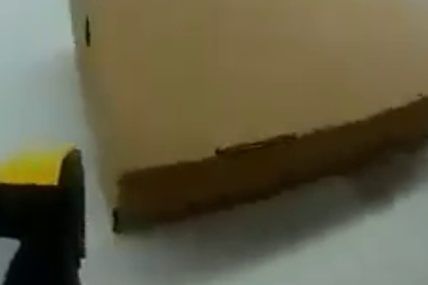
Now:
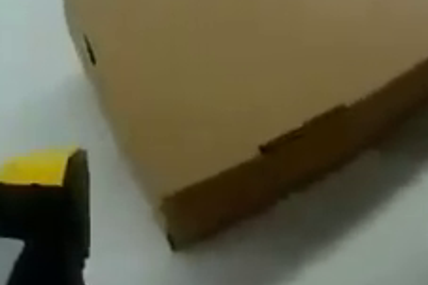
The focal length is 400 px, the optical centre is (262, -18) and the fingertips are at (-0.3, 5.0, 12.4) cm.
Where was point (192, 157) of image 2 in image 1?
[158, 144]
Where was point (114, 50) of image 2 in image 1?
[110, 37]
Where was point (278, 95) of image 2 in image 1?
[243, 111]
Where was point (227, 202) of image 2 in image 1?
[177, 197]
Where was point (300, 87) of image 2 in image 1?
[264, 110]
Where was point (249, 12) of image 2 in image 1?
[237, 34]
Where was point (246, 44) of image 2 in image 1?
[226, 61]
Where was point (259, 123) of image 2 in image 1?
[222, 133]
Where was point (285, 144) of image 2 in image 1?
[239, 154]
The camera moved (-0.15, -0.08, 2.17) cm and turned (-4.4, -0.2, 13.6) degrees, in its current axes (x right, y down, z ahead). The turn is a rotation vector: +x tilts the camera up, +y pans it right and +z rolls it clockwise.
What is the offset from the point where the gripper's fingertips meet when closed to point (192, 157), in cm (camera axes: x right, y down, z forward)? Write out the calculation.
In image 1: (158, 144)
Lens distortion: too large to triangulate
Depth ~ 13.0 cm
Right of the camera ~ -2.5 cm
Down from the camera ~ 6.1 cm
From the fingertips = (right, down, depth) - fingertips = (-2.5, 6.1, 13.0) - (-0.3, 5.0, 12.4) = (-2.2, 1.1, 0.6) cm
If I closed now, would that point be between the fingertips? maybe
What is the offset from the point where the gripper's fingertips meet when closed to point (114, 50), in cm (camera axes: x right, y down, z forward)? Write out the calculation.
In image 1: (110, 37)
Lens distortion: too large to triangulate
Depth ~ 16.5 cm
Right of the camera ~ -6.5 cm
Down from the camera ~ 2.9 cm
From the fingertips = (right, down, depth) - fingertips = (-6.5, 2.9, 16.5) - (-0.3, 5.0, 12.4) = (-6.2, -2.1, 4.1) cm
If I closed now, would that point be between the fingertips? no
